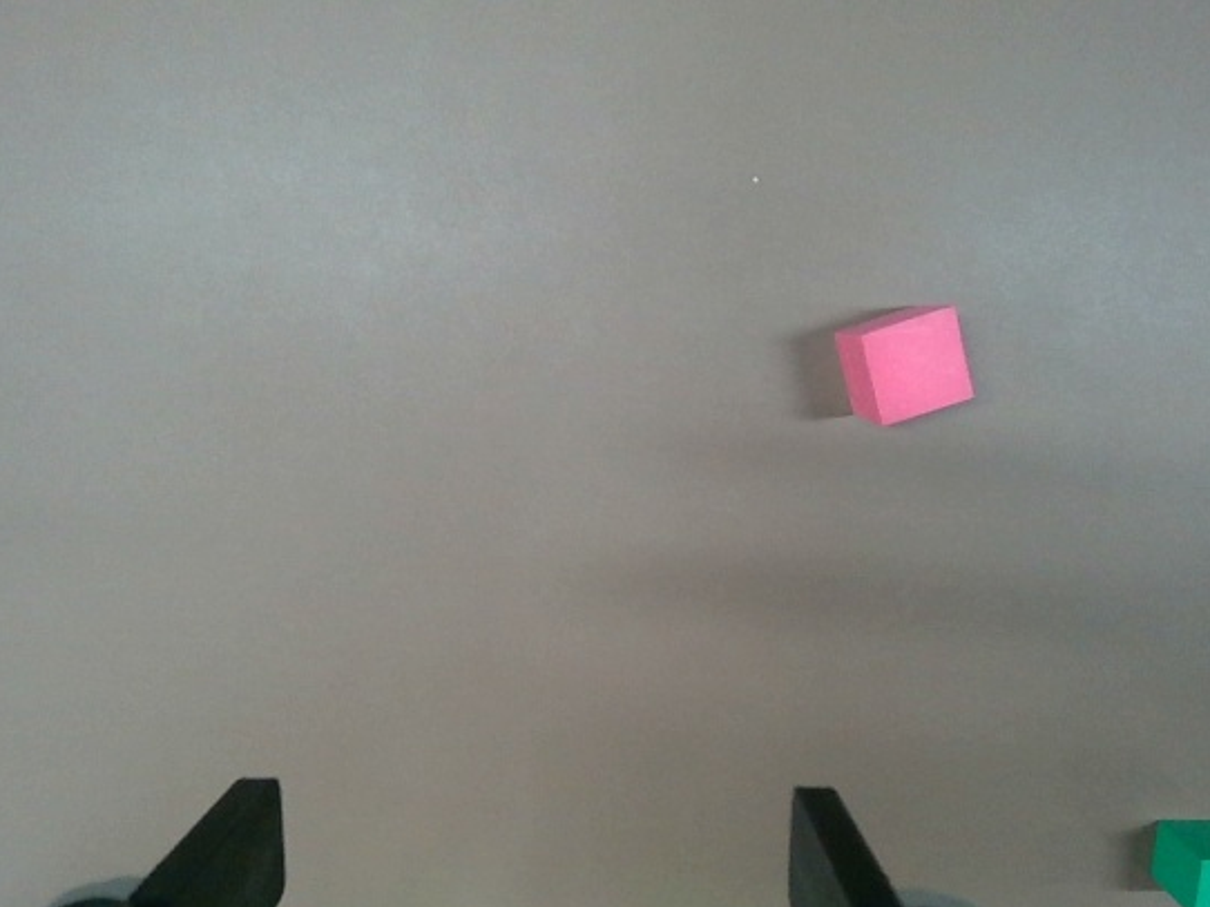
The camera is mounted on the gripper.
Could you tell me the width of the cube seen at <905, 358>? 7.5 cm
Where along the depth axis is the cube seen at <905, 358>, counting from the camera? 53.0 cm
